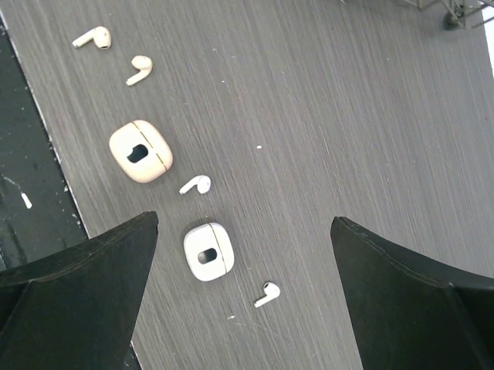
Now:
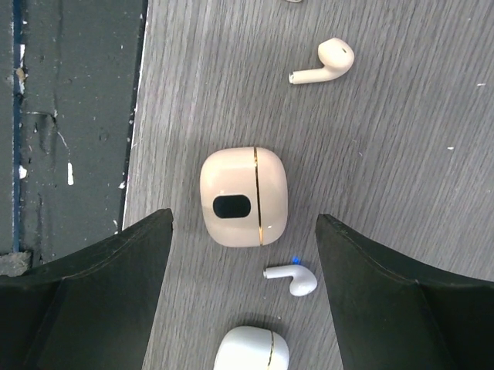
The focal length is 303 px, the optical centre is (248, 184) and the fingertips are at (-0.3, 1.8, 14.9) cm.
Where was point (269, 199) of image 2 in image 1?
[155, 141]
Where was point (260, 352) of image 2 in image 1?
[206, 232]
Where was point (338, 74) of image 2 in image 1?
[149, 70]
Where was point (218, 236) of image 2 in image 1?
[139, 175]
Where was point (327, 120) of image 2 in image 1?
[159, 95]
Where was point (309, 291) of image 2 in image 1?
[210, 185]
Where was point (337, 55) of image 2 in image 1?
[143, 62]
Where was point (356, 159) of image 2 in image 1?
[185, 107]
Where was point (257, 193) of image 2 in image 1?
[147, 141]
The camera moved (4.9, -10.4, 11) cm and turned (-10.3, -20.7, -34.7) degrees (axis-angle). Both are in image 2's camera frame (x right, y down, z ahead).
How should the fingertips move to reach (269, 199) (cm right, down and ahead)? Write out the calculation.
Same point in image 1: (155, 141)
Lens distortion: small
Corrected for the turn = (155, 141) rotated by (10.3, 20.7, 34.7) degrees = (318, 73)
Parallax in y = 73 - 199 = -126 px
Pixels from centre = 73 - 184 = -111 px
Depth = (focal length * move down - pixels from centre * move ahead) / parallax = (303 * (-10.4) - (-111) * 11) / (-126) = (-3151.2 - (-1221)) / (-126) = -1930.2 / (-126) = 15.3 cm
Right of the camera = (x - centre x) * depth / focal length = (269 - 248) * 15.3 / 303 = 1.1 cm
Down from the camera = (y - centre y) * depth / focal length = (199 - 184) * 15.3 / 303 = 0.8 cm
From the fingertips = (right, down, depth) - fingertips = (1.1, 0.8, 15.3) - (-0.3, 1.8, 14.9) = (1.4, -1.0, 0.4) cm
Between the fingers? maybe
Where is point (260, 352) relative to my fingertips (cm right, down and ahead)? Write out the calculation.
Same point in image 1: (206, 232)
Lens distortion: small
Corrected for the turn = (206, 232) rotated by (10.3, 20.7, 34.7) degrees = (307, 180)
Parallax in y = 180 - 352 = -172 px
Pixels from centre = 180 - 184 = -4 px
Depth = (focal length * move down - pixels from centre * move ahead) / parallax = (303 * (-10.4) - (-4) * 11) / (-172) = (-3151.2 - (-44)) / (-172) = -3107.2 / (-172) = 18.1 cm
Right of the camera = (x - centre x) * depth / focal length = (260 - 248) * 18.1 / 303 = 0.7 cm
Down from the camera = (y - centre y) * depth / focal length = (352 - 184) * 18.1 / 303 = 10.0 cm
From the fingertips = (right, down, depth) - fingertips = (0.7, 10.0, 18.1) - (-0.3, 1.8, 14.9) = (1.0, 8.2, 3.2) cm
Between the fingers? no
